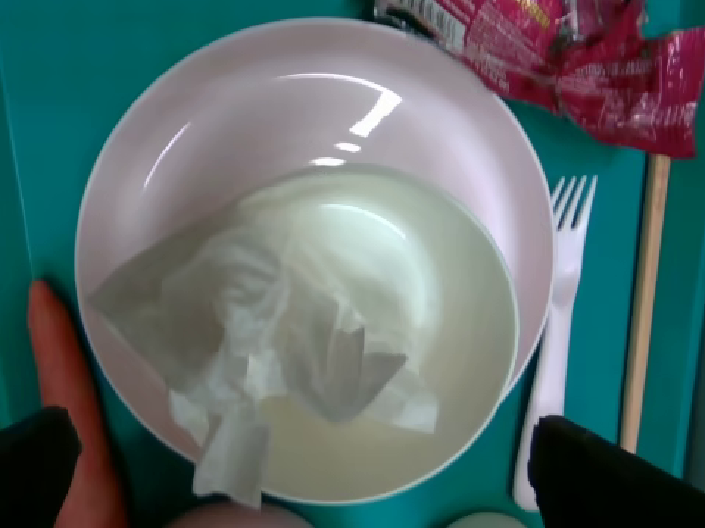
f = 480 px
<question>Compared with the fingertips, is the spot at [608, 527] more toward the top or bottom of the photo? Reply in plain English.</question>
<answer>The spot at [608, 527] is closer to the bottom edge than the fingertips.</answer>
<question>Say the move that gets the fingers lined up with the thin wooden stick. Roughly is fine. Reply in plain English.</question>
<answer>The lateral and vertical move bringing the gripper in line with the thin wooden stick is 15 cm to the right and 2 cm up.</answer>
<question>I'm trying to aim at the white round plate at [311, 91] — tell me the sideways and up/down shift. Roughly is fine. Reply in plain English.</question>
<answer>For a straight-on approach to the white round plate at [311, 91], shift the end effector 0 cm to the right and 5 cm up.</answer>
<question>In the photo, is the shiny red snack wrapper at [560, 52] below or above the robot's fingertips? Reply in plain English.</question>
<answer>In the photo, the shiny red snack wrapper at [560, 52] is above the robot's fingertips.</answer>
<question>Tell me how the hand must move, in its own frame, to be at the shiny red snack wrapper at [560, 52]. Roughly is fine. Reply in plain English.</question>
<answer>The fingertips will meet the shiny red snack wrapper at [560, 52] after a gripper-frame move of 10 cm to the right, 7 cm up and 14 cm forward.</answer>
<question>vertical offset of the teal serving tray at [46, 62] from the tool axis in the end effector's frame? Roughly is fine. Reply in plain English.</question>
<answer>From the hand camera's perspective, the teal serving tray is offset from the gripper centerline by 6 cm up.</answer>
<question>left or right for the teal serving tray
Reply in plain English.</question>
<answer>Relative to the end effector, the teal serving tray falls on the left.</answer>
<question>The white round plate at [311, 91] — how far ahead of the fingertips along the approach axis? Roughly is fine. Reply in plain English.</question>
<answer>The axial distance from the jaws to the white round plate at [311, 91] is 12 cm.</answer>
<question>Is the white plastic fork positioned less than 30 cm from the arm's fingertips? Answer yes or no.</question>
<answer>Yes</answer>
